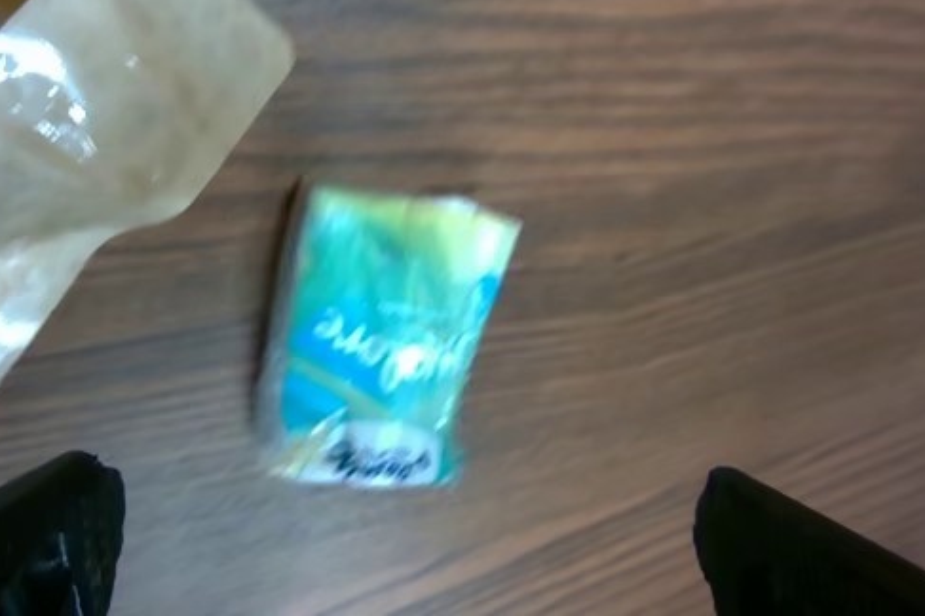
- tcp to the teal packet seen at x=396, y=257 along the approach axis, how far
Answer in m. Just the number.
= 0.050
- How much should the hand move up or down, in its own frame, to line up with the teal packet? Answer in m.
= 0.017 up
